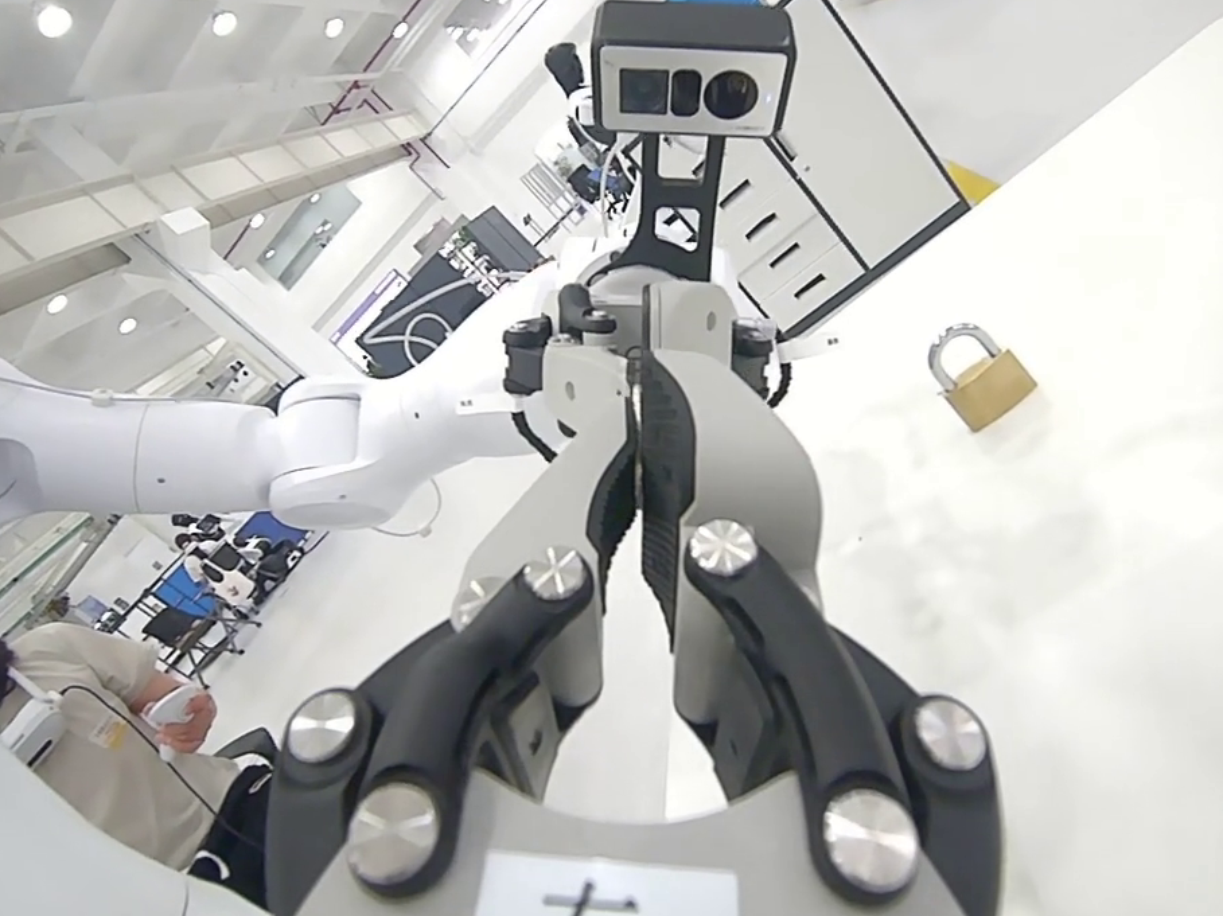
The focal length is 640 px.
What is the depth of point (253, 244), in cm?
607.2
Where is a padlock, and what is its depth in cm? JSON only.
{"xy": [997, 382], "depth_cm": 36.7}
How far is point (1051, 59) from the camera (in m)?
2.422
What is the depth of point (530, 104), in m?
6.156
